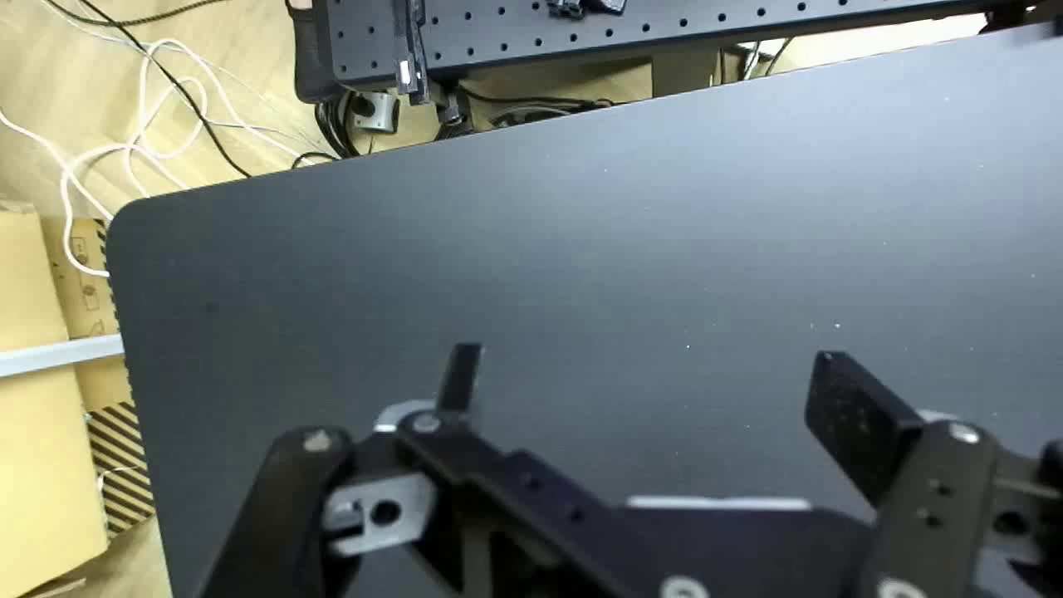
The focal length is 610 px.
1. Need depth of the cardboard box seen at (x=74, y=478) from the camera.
In camera coordinates, the cardboard box seen at (x=74, y=478) has a depth of 144.0 cm.
